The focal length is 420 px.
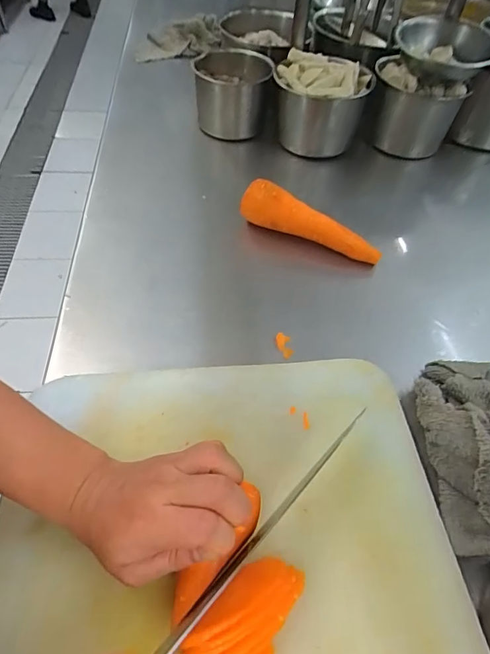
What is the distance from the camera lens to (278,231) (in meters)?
0.568

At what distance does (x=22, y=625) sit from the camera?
28.5 cm

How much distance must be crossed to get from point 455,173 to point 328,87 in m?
0.274

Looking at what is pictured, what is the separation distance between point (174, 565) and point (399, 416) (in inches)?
8.94

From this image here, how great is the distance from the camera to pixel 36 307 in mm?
1452

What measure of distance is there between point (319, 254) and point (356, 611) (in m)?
0.390

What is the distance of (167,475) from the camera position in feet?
0.900

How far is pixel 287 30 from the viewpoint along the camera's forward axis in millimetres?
832

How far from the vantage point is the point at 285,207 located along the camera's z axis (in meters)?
0.544

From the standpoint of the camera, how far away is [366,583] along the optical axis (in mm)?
317

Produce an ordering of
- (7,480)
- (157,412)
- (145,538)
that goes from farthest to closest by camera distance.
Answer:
1. (157,412)
2. (7,480)
3. (145,538)

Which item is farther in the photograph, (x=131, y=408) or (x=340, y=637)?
(x=131, y=408)

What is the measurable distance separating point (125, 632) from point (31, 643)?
61 mm

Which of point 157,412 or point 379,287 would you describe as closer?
point 157,412

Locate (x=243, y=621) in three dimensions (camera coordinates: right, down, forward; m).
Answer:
(-0.001, 0.185, 0.266)

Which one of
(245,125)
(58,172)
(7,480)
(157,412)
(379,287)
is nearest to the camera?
(7,480)

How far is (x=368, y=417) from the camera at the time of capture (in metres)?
0.373

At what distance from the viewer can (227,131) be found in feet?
2.326

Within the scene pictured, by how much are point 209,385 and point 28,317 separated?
1.253 meters

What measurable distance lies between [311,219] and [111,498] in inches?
15.70

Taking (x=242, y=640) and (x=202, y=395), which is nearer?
(x=242, y=640)

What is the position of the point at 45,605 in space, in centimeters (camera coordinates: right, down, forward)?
(-13.9, 19.3, 29.4)

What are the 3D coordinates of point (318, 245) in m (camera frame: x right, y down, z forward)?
(0.098, -0.109, 0.557)
